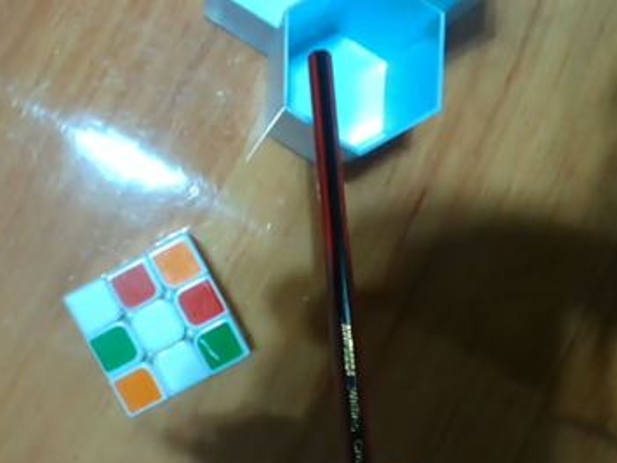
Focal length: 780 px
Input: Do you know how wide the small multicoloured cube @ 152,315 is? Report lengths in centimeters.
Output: 5.4 cm or so.
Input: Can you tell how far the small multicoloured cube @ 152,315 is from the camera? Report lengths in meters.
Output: The depth is 0.306 m.
